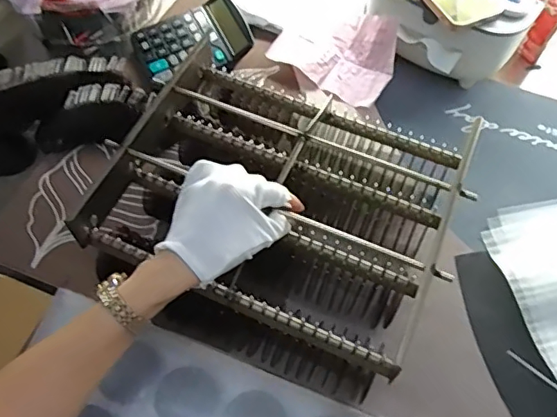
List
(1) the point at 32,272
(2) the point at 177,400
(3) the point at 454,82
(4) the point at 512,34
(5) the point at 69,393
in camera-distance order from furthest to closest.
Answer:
(3) the point at 454,82 → (4) the point at 512,34 → (1) the point at 32,272 → (2) the point at 177,400 → (5) the point at 69,393

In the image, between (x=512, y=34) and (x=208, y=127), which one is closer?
(x=208, y=127)

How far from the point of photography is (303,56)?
27.72 inches

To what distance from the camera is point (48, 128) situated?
655mm

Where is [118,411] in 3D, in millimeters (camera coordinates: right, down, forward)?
(-147, 186, 491)

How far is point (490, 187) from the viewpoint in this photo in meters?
0.624

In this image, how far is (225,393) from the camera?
1.656 feet

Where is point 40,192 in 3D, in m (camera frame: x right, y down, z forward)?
(-0.264, -0.018, 0.596)

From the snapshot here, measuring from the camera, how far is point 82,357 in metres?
0.383

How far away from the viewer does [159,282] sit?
405mm

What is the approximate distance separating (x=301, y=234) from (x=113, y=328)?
0.616 ft

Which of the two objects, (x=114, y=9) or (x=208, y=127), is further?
(x=114, y=9)

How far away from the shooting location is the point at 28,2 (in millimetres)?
692

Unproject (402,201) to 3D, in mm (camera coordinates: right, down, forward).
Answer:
(120, -7, 523)

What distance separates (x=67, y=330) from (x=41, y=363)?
0.028 m

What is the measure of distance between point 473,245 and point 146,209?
14.03 inches

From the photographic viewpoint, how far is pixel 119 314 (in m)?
0.393

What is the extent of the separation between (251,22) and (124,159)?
13.89 inches

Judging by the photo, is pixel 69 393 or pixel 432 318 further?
pixel 432 318

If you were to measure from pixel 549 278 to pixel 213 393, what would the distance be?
35.5 cm

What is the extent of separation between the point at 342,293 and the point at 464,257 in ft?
0.475

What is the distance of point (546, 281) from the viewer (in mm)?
546

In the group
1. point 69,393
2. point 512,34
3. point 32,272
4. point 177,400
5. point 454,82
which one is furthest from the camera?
point 454,82
